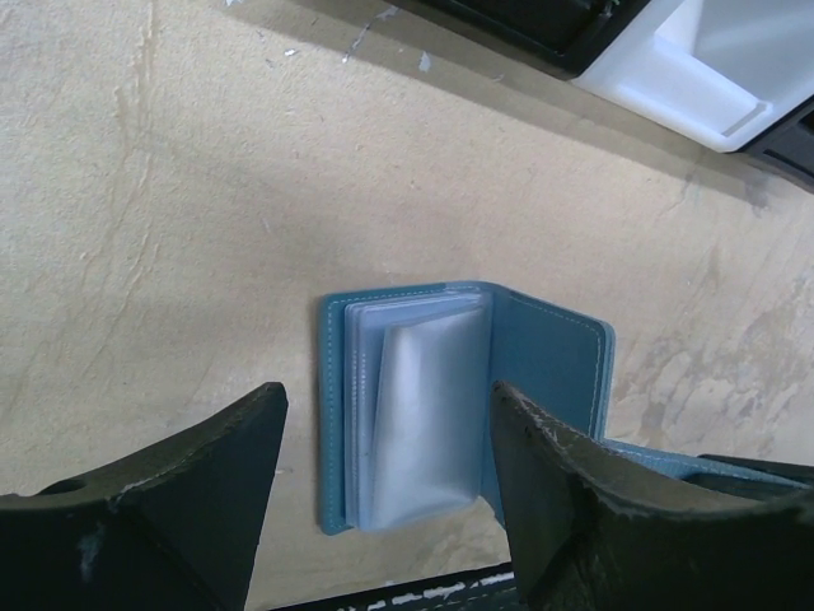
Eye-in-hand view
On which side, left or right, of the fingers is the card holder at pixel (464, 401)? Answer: right
